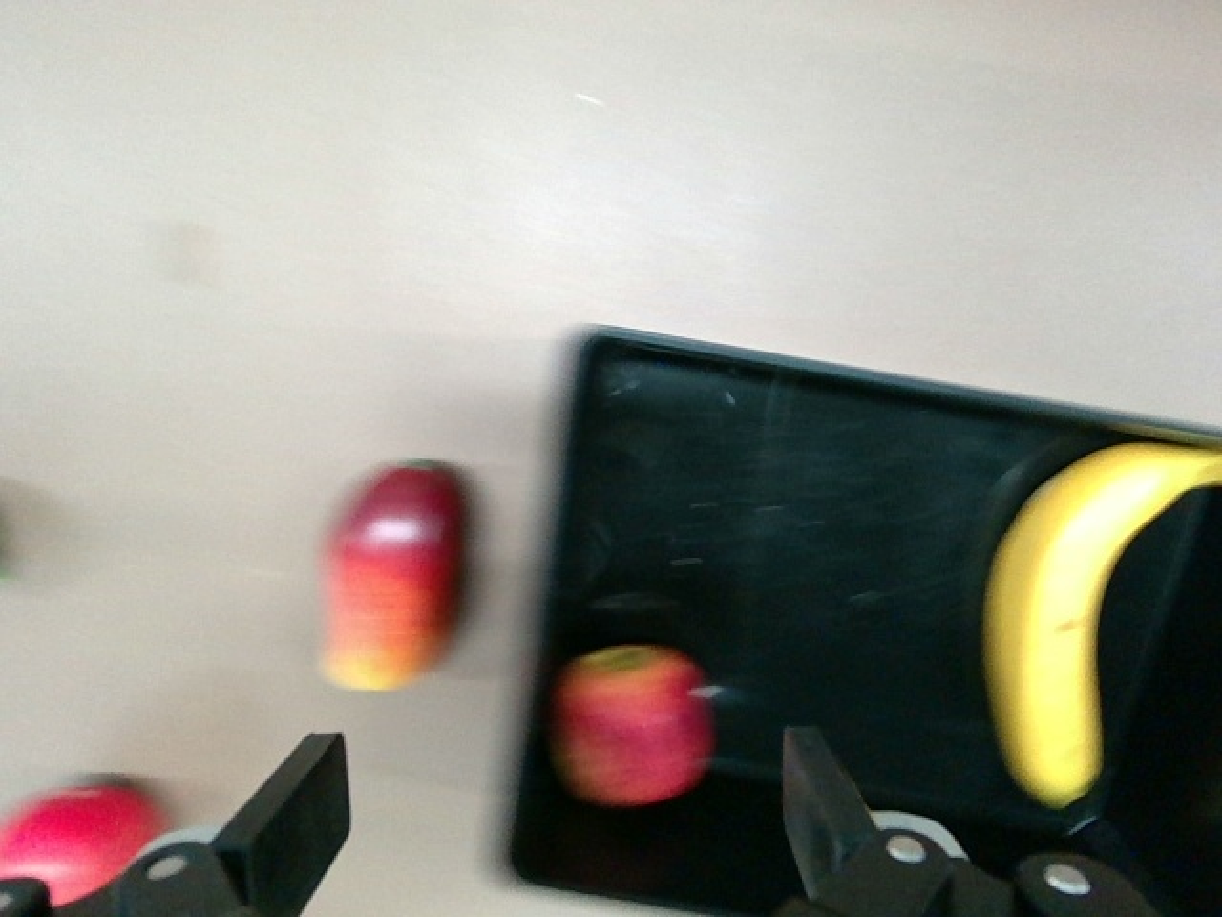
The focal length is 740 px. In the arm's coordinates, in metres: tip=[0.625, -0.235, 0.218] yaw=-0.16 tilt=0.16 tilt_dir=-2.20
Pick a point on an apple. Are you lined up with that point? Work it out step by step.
Apple: pixel (634, 723)
Where the gripper would land: (626, 492)
Error right in the image ≈ 0.005 m
Error up in the image ≈ -0.101 m
Image right, in the arm's axes = (cos(yaw), sin(yaw)) = (cos(-0.16), sin(-0.16)) = (0.987, -0.159)
Image up, in the arm's axes = (-sin(yaw), cos(yaw)) = (0.159, 0.987)
Move = error right * image right + error up * image up = 0.005 * (0.987, -0.159) + (-0.101) * (0.159, 0.987) = (-0.011, -0.100) m
Goal = tip + move = (0.625, -0.235) + (-0.011, -0.100) = (0.614, -0.335) m
Length of the move = sqrt((-0.011)^2 + (-0.100)^2) = 0.101 m
Lined up (within 0.02 m)? 0.101 >= 0.02, so no
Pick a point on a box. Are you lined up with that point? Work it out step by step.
Box: pixel (802, 490)
Where the gripper would land: (626, 492)
Error right in the image ≈ 0.089 m
Error up in the image ≈ 0.001 m
Image right, in the arm's axes = (cos(yaw), sin(yaw)) = (cos(-0.16), sin(-0.16)) = (0.987, -0.159)
Image up, in the arm's axes = (-sin(yaw), cos(yaw)) = (0.159, 0.987)
Move = error right * image right + error up * image up = 0.089 * (0.987, -0.159) + 0.001 * (0.159, 0.987) = (0.088, -0.013) m
Goal = tip + move = (0.625, -0.235) + (0.088, -0.013) = (0.713, -0.248) m
Length of the move = sqrt(0.088^2 + (-0.013)^2) = 0.089 m
Lined up (within 0.02 m)? 0.089 >= 0.02, so no
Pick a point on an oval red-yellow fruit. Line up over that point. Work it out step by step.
Oval red-yellow fruit: pixel (392, 574)
Where the gripper would land: (626, 492)
Error right in the image ≈ -0.104 m
Error up in the image ≈ -0.024 m
Image right, in the arm's axes = (cos(yaw), sin(yaw)) = (cos(-0.16), sin(-0.16)) = (0.987, -0.159)
Image up, in the arm's axes = (-sin(yaw), cos(yaw)) = (0.159, 0.987)
Move = error right * image right + error up * image up = -0.104 * (0.987, -0.159) + (-0.024) * (0.159, 0.987) = (-0.106, -0.007) m
Goal = tip + move = (0.625, -0.235) + (-0.106, -0.007) = (0.519, -0.242) m
Length of the move = sqrt((-0.106)^2 + (-0.007)^2) = 0.106 m
Lined up before the move (within 0.02 m)? 0.106 >= 0.02, so no
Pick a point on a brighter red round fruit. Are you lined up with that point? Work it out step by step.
Brighter red round fruit: pixel (67, 841)
Where the gripper would land: (626, 492)
Error right in the image ≈ -0.292 m
Error up in the image ≈ -0.174 m
Image right, in the arm's axes = (cos(yaw), sin(yaw)) = (cos(-0.16), sin(-0.16)) = (0.987, -0.159)
Image up, in the arm's axes = (-sin(yaw), cos(yaw)) = (0.159, 0.987)
Move = error right * image right + error up * image up = -0.292 * (0.987, -0.159) + (-0.174) * (0.159, 0.987) = (-0.316, -0.125) m
Goal = tip + move = (0.625, -0.235) + (-0.316, -0.125) = (0.309, -0.360) m
Length of the move = sqrt((-0.316)^2 + (-0.125)^2) = 0.340 m
Lined up (within 0.02 m)? 0.340 >= 0.02, so no
